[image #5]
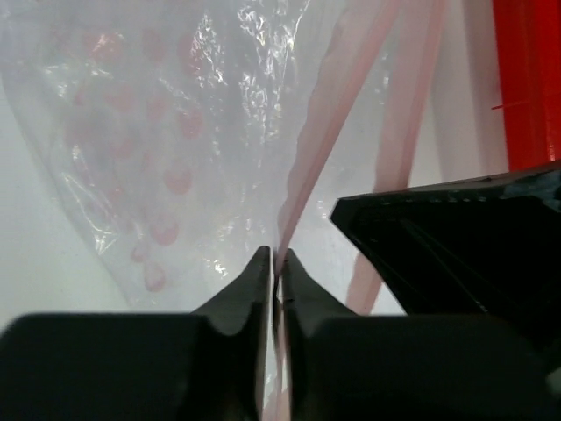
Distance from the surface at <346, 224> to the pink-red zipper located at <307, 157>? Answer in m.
0.163

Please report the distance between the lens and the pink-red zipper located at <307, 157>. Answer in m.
0.306

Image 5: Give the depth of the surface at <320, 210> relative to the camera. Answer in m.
0.314

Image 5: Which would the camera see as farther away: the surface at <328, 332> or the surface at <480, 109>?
surface at <480, 109>

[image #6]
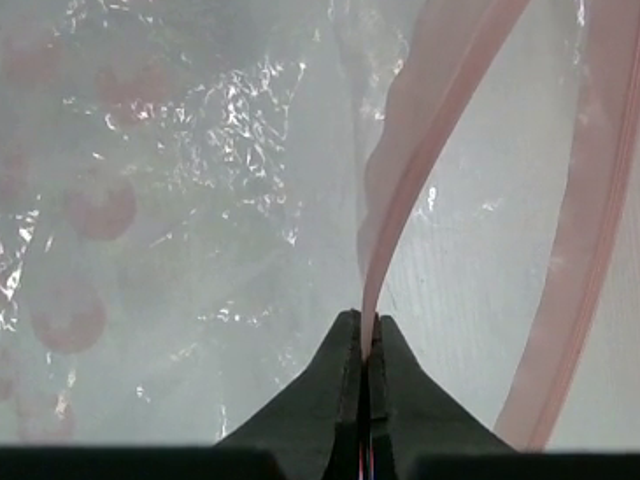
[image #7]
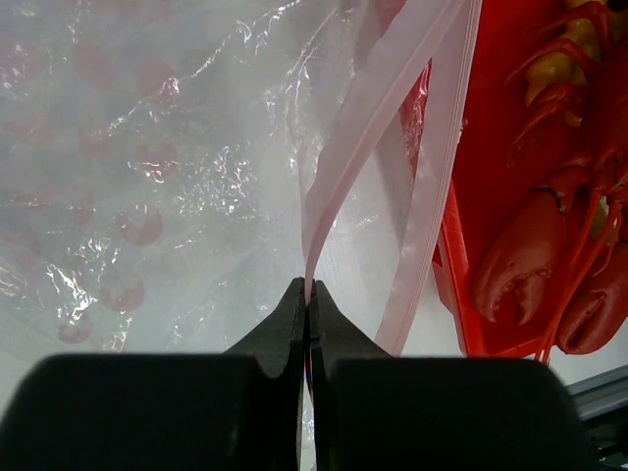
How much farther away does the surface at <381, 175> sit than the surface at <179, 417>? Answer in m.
0.263

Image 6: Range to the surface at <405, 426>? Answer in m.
0.086

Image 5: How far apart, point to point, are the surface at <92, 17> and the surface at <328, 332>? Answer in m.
0.358

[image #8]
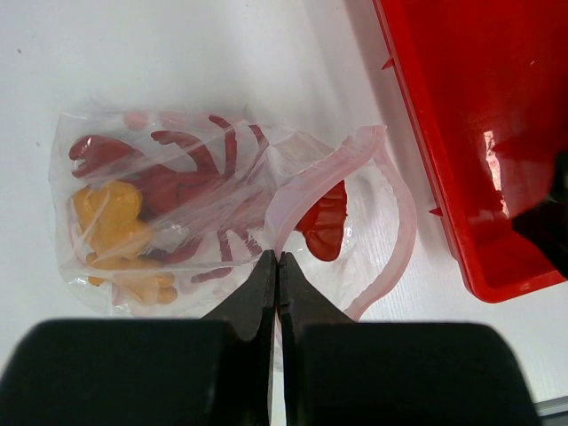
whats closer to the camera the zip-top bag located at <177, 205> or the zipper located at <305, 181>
zipper

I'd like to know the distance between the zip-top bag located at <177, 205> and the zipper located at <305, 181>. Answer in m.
0.200

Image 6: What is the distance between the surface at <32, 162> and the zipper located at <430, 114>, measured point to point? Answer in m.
0.167

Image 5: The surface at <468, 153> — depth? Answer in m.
0.299

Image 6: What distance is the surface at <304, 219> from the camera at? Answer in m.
0.301

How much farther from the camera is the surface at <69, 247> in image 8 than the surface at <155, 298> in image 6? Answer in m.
0.054

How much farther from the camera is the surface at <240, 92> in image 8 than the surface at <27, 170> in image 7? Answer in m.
0.088

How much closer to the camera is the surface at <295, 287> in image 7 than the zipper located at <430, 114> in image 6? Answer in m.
0.154

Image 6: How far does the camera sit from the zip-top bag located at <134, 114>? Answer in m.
0.289

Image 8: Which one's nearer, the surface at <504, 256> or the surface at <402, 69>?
surface at <402, 69>

